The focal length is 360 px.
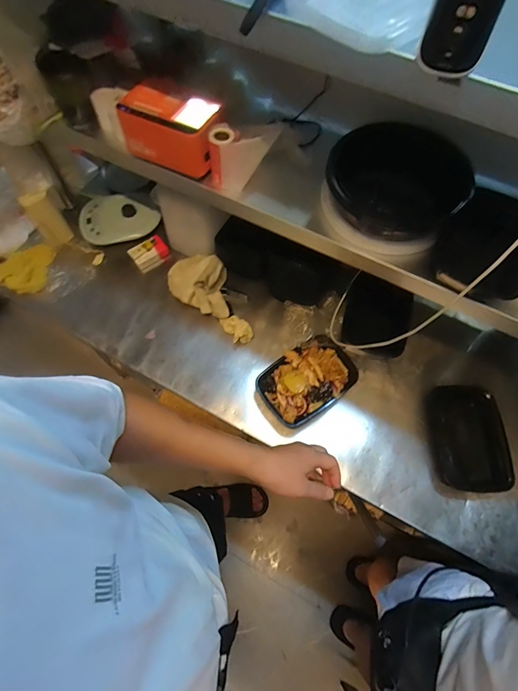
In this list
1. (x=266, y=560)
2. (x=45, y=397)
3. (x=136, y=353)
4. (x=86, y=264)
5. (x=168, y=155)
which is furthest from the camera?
(x=266, y=560)

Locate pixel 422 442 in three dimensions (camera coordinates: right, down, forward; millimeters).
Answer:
(353, 209, 779)

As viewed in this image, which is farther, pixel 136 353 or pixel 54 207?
pixel 54 207

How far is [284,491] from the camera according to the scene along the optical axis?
19.41 inches

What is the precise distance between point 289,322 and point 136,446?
515mm

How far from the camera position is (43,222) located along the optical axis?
1027 millimetres

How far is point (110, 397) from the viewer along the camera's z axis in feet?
1.273

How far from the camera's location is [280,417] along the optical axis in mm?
787

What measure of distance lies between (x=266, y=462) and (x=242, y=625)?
3.919 ft

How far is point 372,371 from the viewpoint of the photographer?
0.848 meters

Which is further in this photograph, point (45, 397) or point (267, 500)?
point (267, 500)

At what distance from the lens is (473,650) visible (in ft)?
1.584

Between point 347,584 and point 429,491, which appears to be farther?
point 347,584

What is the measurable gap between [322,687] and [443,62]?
1617 millimetres

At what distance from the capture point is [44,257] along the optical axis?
966 millimetres

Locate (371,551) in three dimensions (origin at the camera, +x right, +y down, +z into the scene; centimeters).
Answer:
(40.5, 74.1, 129.8)

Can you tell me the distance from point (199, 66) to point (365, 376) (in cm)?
79.3

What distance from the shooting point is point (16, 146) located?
773 millimetres

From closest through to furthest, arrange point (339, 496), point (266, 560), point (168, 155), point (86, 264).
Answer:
point (168, 155), point (86, 264), point (339, 496), point (266, 560)

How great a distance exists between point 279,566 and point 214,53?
5.336 feet

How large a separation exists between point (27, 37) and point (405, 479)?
3.940 ft

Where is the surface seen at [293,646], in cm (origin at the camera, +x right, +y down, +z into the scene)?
(12.0, 105.3, 126.3)

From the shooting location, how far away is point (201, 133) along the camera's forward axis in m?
0.627
